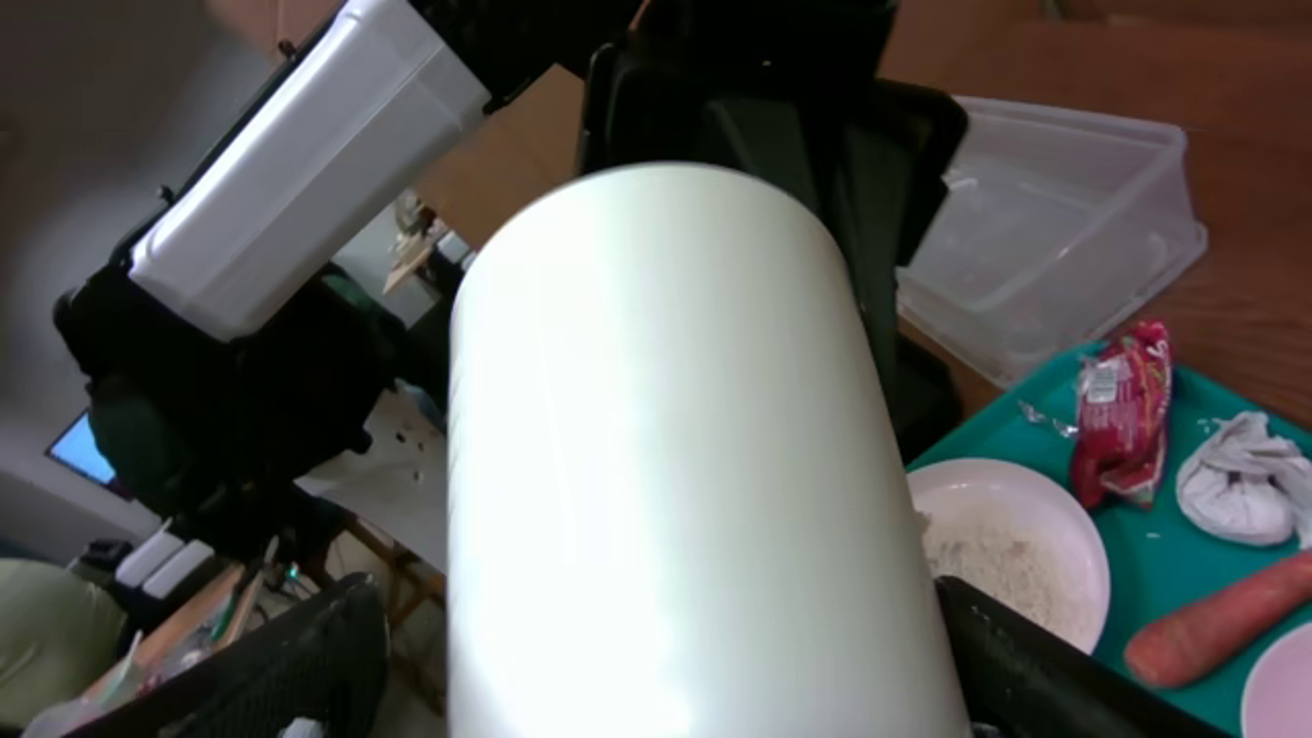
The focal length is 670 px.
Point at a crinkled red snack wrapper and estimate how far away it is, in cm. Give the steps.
Location: (1122, 390)
Edge pixels: (1077, 411), (1165, 418)
Size in pixels = sqrt((1165 - 1077)^2 + (418 - 411)^2) = 88 px
Real size ≈ 5.5 cm
Depth = focal length * real size / size in pixels = 670 * 5.5 / 88 = 41.9 cm
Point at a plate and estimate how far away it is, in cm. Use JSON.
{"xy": [991, 501], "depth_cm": 46.8}
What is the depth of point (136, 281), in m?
0.282
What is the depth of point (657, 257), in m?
0.085
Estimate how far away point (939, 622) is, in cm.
8.0
